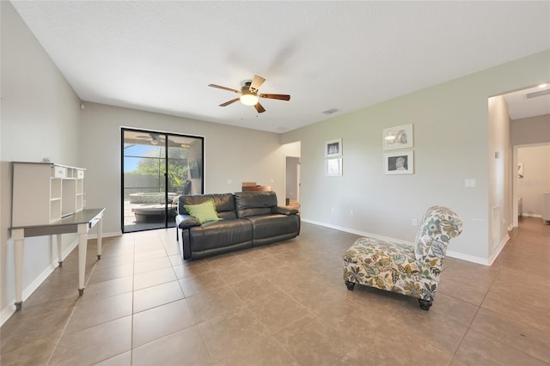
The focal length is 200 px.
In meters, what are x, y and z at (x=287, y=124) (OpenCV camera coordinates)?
(0.35, -1.66, 5.64)

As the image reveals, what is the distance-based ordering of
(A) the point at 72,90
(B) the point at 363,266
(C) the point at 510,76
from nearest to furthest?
1. (B) the point at 363,266
2. (C) the point at 510,76
3. (A) the point at 72,90

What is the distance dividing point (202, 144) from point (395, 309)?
5245 mm

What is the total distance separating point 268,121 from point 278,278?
413 centimetres

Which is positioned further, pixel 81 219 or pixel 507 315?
pixel 81 219

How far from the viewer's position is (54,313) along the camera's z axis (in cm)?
176

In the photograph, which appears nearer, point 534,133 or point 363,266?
point 363,266

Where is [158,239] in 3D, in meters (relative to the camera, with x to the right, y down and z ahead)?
(-2.33, 1.13, 4.00)

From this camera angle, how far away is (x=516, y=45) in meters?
2.29

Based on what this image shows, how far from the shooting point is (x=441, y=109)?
3.20 metres

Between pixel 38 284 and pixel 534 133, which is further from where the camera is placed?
pixel 534 133

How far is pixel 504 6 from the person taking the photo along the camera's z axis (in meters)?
1.79

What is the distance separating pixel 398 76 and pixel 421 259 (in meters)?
2.61

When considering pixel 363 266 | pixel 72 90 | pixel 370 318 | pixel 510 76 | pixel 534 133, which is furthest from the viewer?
pixel 534 133

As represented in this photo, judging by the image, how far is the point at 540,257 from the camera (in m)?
3.01

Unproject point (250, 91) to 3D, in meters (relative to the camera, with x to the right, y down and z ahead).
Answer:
(-0.35, -1.31, 2.85)

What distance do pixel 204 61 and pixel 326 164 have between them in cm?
355

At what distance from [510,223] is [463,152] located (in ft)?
12.2

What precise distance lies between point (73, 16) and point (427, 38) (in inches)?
142

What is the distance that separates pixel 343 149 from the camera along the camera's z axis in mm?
4719

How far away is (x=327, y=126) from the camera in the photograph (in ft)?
16.8

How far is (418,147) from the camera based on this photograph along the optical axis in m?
3.46

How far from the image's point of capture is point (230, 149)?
5.84 metres
